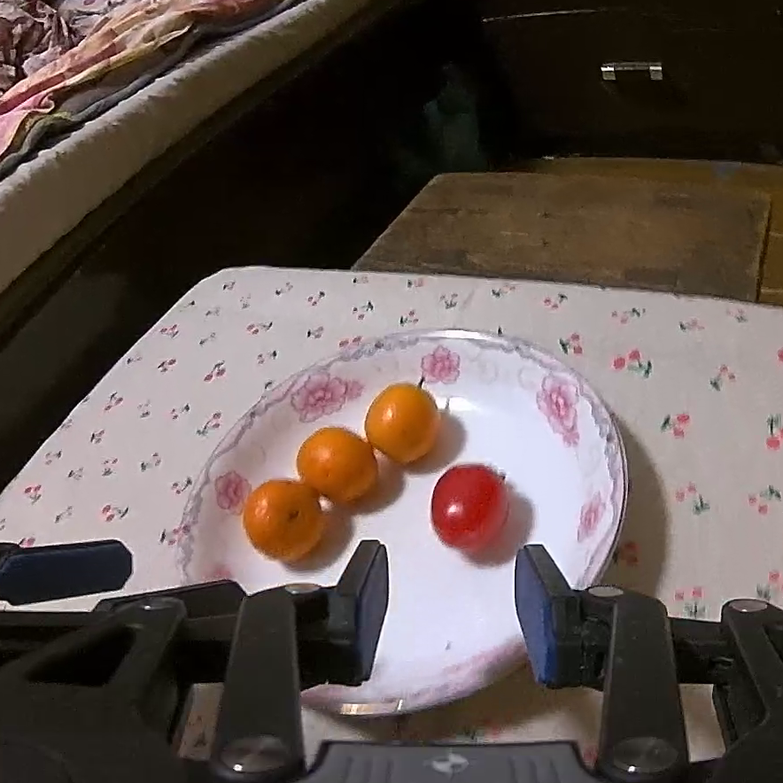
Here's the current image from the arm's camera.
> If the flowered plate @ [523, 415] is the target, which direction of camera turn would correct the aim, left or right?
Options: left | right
right
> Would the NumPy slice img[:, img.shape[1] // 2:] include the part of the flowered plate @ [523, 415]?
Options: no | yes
yes
